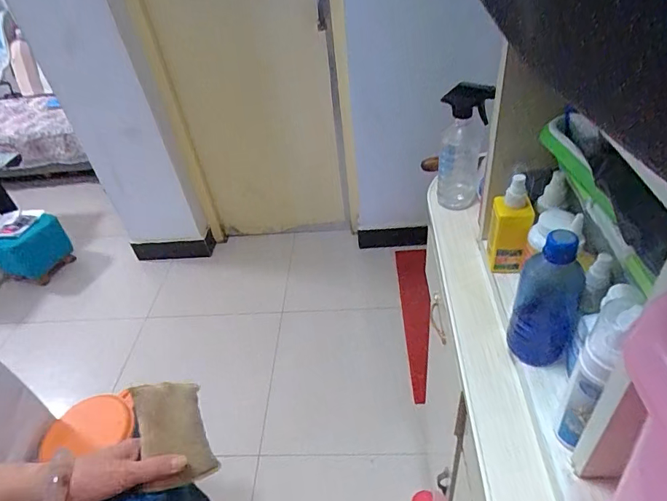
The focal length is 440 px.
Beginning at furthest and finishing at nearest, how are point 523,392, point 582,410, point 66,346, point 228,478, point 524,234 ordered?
1. point 66,346
2. point 228,478
3. point 524,234
4. point 523,392
5. point 582,410

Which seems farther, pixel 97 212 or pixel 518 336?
pixel 97 212

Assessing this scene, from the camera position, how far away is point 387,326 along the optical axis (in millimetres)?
1754

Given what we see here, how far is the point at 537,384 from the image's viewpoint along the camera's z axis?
0.518 meters

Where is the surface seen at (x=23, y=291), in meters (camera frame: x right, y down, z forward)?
(-1.488, 0.198, 2.113)

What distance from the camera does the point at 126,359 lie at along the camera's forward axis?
1824 mm

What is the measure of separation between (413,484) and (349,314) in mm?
732

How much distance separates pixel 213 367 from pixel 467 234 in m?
1.344

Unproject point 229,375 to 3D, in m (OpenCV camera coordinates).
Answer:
(-0.412, 0.492, 1.733)

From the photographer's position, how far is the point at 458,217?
80.6cm

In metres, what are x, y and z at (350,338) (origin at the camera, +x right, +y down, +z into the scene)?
(0.068, 0.351, 1.759)

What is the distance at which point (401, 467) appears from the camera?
132.8 cm

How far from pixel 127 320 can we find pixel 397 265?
4.133ft

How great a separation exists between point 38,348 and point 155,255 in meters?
0.618

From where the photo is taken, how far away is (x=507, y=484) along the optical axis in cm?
47.5

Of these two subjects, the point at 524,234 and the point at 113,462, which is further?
the point at 524,234

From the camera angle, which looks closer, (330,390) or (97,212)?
(330,390)

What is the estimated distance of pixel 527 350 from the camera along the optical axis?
539 mm

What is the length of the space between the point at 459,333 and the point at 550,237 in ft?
0.819

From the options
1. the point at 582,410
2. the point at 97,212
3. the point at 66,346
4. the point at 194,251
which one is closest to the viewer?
the point at 582,410

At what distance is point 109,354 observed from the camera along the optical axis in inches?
72.80

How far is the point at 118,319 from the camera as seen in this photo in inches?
77.26

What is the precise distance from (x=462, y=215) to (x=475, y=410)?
0.361m
